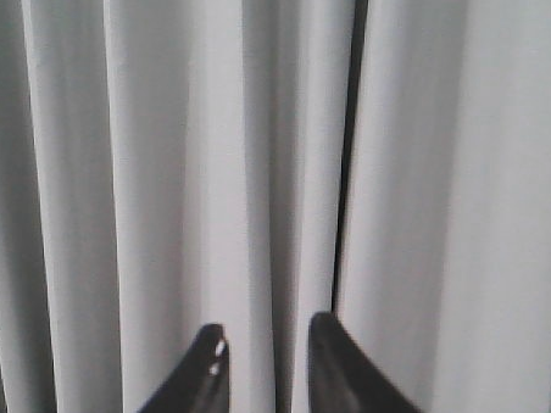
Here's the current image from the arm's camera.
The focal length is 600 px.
Question: What's the length of the vector from the surface at x=493, y=176 to the surface at x=382, y=366?
Answer: ~0.24 metres.

Question: How far is the surface at x=226, y=168 located from the surface at x=416, y=109?
Answer: ~0.21 metres.

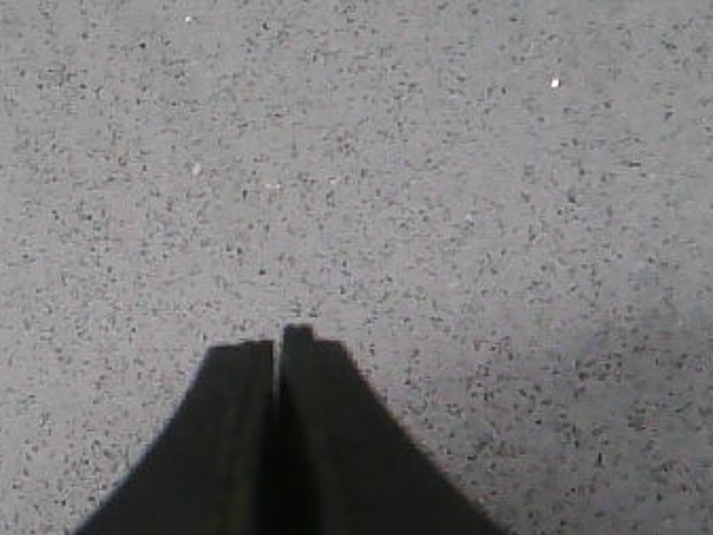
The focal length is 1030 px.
Question: What's the length of the vector from the surface at x=436, y=428 to the surface at x=193, y=455?
Answer: ~0.28 metres.

Question: How far is the surface at x=413, y=89 located from the surface at x=646, y=60?
Answer: ~0.09 metres.

